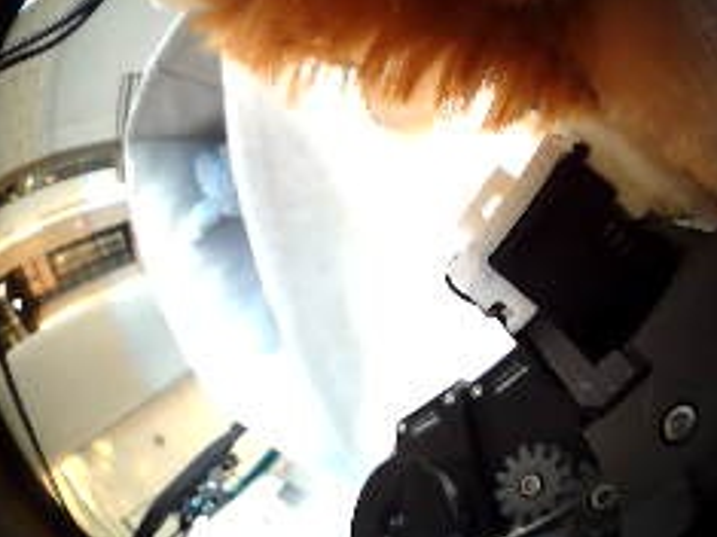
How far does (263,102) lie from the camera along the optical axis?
0.06m

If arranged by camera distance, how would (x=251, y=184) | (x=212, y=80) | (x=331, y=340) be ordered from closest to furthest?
(x=251, y=184)
(x=331, y=340)
(x=212, y=80)

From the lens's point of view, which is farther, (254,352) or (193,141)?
(254,352)

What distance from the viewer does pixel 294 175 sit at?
0.08 meters

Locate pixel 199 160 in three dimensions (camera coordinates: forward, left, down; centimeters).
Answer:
(20.8, 17.7, -10.9)

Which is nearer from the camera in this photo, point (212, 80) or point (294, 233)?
point (294, 233)

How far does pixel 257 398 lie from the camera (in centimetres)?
27.2

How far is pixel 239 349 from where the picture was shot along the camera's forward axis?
299mm

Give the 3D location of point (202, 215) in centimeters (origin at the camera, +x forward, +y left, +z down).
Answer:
(23.2, 17.7, -5.3)

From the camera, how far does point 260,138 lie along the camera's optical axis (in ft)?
0.22

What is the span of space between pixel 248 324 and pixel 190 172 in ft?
0.69

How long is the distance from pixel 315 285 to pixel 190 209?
23.8cm

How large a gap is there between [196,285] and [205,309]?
32 millimetres

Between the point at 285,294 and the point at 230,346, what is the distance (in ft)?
0.88

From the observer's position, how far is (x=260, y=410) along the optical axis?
0.835ft

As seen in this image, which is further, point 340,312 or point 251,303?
point 251,303

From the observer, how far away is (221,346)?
27.8 centimetres

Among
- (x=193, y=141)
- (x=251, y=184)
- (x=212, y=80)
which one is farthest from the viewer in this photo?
(x=193, y=141)

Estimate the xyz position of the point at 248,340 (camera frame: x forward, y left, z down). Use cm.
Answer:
(31.1, 15.3, 10.4)

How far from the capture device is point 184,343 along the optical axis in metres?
0.24

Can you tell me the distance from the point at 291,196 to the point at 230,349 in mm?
287

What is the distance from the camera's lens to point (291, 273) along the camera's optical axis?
8.5 centimetres

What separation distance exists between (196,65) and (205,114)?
83 millimetres
